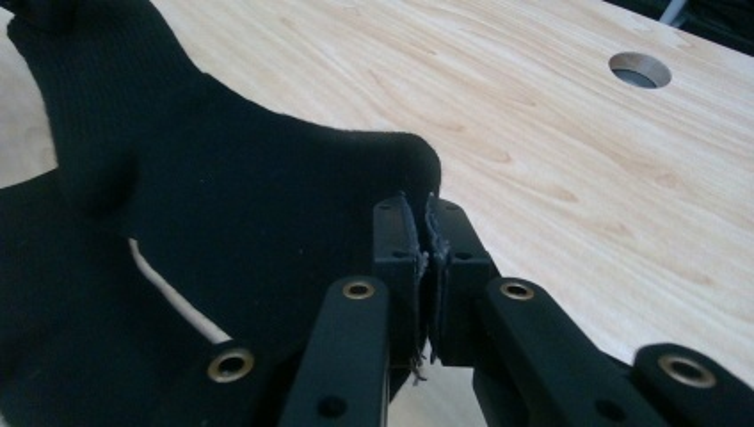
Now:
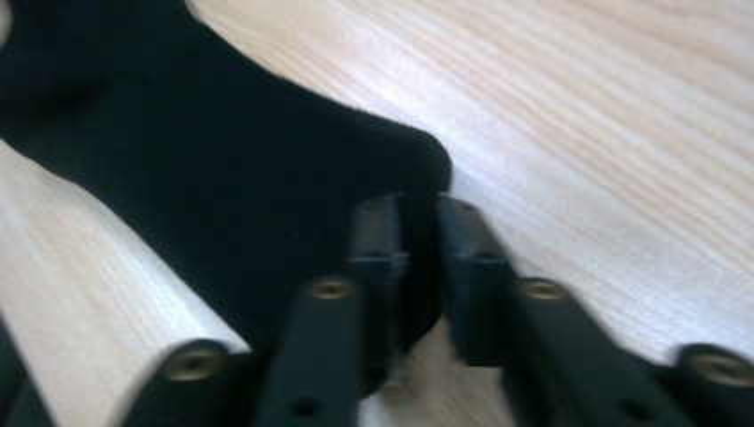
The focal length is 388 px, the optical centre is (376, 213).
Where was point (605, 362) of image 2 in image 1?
on the gripper
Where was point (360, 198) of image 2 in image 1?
moved
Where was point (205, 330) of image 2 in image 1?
out of view
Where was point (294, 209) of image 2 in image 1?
moved
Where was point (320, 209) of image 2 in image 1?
moved
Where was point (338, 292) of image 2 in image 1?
on the gripper
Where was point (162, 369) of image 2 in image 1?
on the gripper
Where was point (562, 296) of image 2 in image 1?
on the gripper
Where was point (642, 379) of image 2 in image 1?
on the gripper
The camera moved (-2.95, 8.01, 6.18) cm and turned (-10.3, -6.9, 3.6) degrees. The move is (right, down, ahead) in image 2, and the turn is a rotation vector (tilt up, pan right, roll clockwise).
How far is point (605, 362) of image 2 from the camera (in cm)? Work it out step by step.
Match in image 1: it moves with the camera, so can't triangulate
Estimated depth ≈ 5.3 cm
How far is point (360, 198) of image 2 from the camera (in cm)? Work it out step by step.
Match in image 1: it moved, so can't triangulate
Estimated depth ≈ 11.8 cm
